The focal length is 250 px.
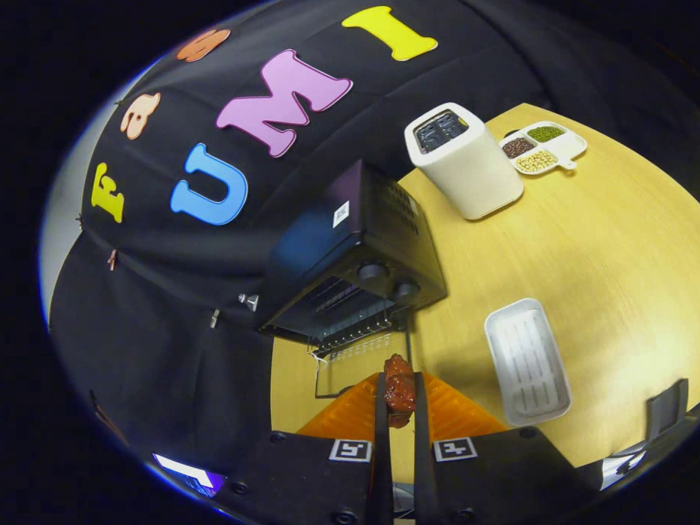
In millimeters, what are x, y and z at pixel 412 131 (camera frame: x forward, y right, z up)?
(384, 101, 278)

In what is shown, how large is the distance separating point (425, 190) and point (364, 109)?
1.100 feet

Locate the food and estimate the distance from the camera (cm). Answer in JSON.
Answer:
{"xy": [399, 388], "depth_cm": 10.9}

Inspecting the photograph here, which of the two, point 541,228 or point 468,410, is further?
point 541,228

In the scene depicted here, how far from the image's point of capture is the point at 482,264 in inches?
12.94

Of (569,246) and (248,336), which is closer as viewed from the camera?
(569,246)

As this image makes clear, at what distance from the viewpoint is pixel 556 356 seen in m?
0.178

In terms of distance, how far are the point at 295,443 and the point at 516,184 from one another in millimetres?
415

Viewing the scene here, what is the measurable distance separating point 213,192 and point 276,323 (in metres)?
0.614

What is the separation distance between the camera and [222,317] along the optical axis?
986mm

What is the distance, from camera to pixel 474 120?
0.840ft

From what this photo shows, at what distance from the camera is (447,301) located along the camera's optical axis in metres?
0.346

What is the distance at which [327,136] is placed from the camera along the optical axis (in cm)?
63.6

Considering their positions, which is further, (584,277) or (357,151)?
(357,151)

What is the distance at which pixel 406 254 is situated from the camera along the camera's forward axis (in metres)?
0.301

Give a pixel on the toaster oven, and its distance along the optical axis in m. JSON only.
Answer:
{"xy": [349, 258], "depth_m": 0.280}

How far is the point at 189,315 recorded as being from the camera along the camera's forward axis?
89.7cm

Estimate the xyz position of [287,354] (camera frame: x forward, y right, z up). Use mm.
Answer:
(683, -199, -311)

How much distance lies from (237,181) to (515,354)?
88.1 centimetres
